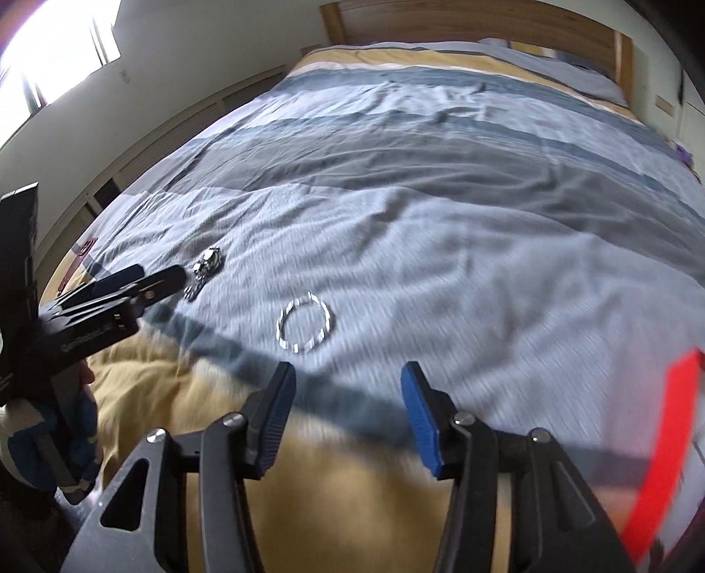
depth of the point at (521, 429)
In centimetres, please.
10.8 cm.
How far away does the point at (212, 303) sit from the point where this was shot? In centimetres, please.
20.4 cm.
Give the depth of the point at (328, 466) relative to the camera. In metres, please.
0.119 m.
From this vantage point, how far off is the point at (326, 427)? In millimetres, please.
132 mm.
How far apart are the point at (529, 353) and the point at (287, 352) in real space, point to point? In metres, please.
0.148 m.
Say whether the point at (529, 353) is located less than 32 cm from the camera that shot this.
Yes.
